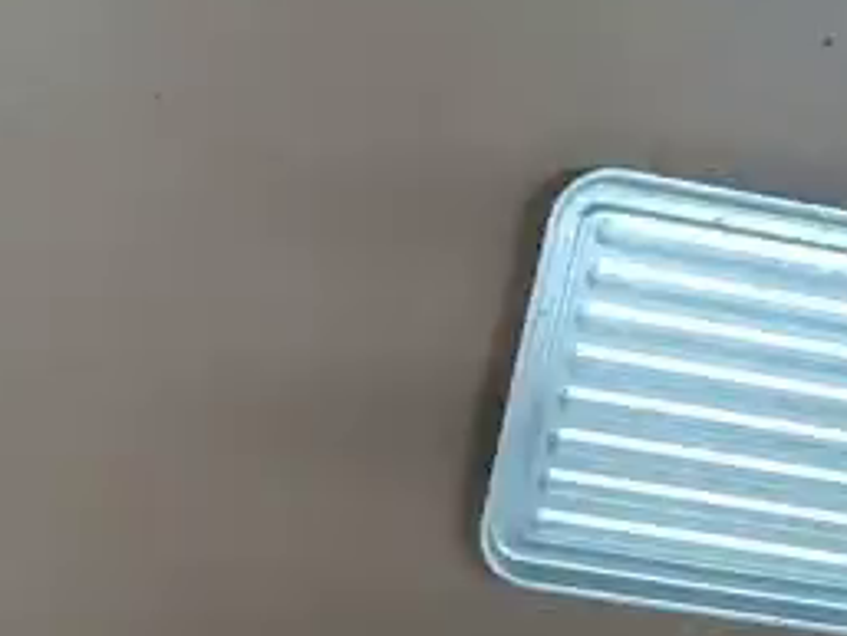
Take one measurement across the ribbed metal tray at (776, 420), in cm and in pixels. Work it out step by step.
Real size: about 20.0 cm
Opposite edges: (740, 619), (818, 208)
Size in pixels = sqrt((818 - 740)^2 + (619 - 208)^2) = 418 px
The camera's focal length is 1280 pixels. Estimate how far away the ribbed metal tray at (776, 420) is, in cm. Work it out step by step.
Distance from the camera = focal length * real size / size in pixels = 1280 * 20.0 / 418 = 61.2 cm
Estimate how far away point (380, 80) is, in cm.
56.1
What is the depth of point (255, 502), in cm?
59.6
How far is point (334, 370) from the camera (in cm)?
58.6
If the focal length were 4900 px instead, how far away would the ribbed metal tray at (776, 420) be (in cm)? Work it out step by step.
Distance from the camera = focal length * real size / size in pixels = 4900 * 20.0 / 418 = 234.4 cm
